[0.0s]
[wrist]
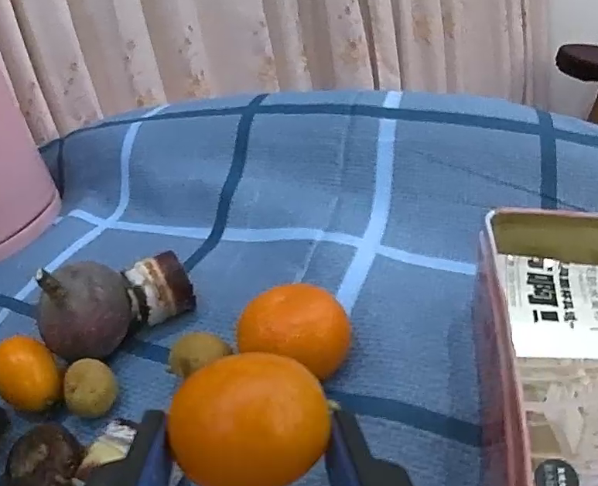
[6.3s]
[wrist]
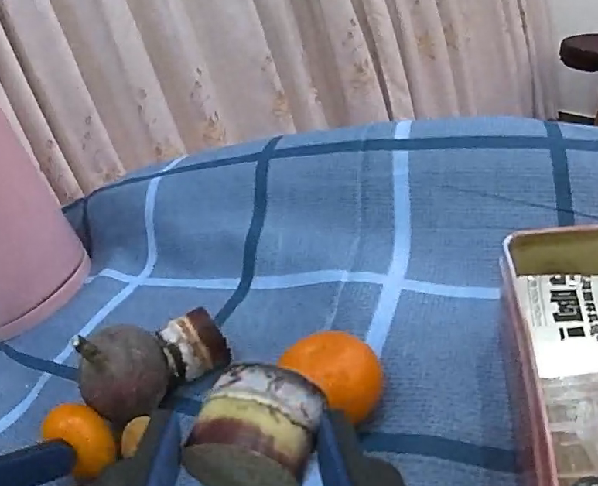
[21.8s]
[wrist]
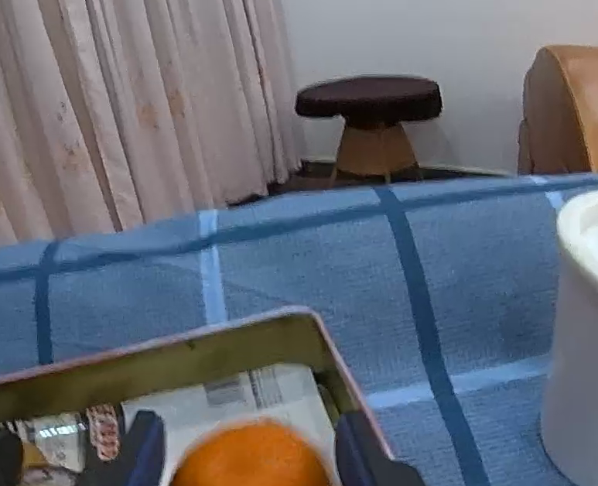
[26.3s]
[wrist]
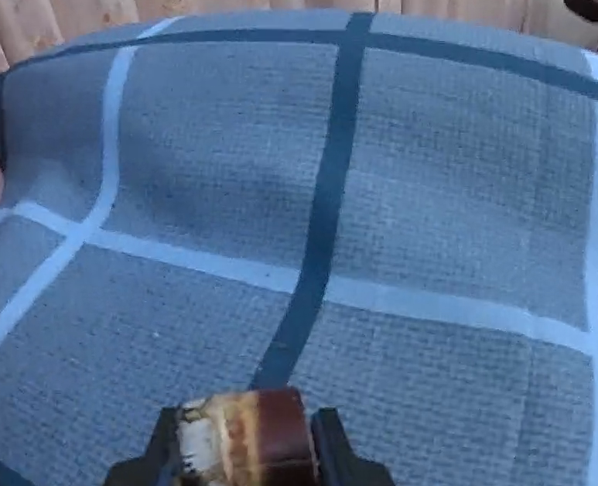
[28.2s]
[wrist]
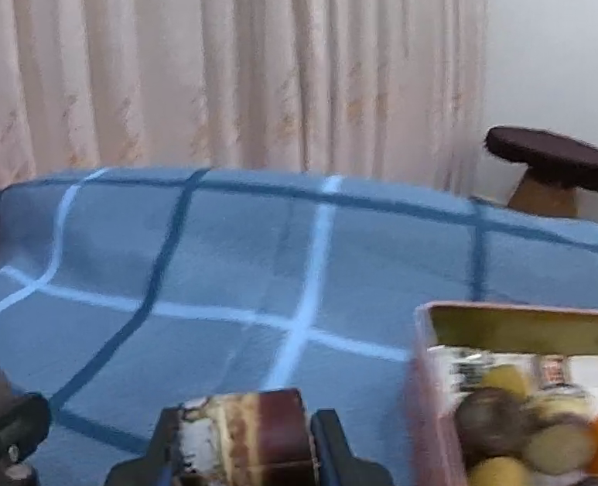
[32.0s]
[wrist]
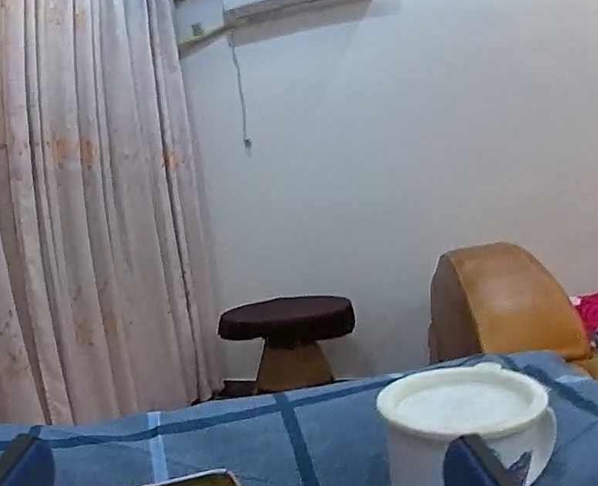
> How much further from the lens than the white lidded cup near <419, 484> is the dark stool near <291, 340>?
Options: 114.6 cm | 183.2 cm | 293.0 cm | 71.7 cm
183.2 cm
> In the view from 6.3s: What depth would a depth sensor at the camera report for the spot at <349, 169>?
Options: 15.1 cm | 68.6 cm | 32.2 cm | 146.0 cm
32.2 cm
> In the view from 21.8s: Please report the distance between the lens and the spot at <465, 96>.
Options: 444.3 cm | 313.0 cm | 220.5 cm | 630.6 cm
220.5 cm
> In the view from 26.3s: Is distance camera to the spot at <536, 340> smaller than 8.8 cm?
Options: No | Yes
No
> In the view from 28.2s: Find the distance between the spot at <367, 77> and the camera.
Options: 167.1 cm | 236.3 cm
167.1 cm
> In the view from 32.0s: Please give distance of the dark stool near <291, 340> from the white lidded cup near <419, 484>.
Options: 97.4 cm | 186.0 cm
186.0 cm
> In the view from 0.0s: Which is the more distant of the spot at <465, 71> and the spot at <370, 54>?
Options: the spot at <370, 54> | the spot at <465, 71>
the spot at <465, 71>
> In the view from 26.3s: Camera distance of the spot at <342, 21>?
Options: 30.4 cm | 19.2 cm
19.2 cm
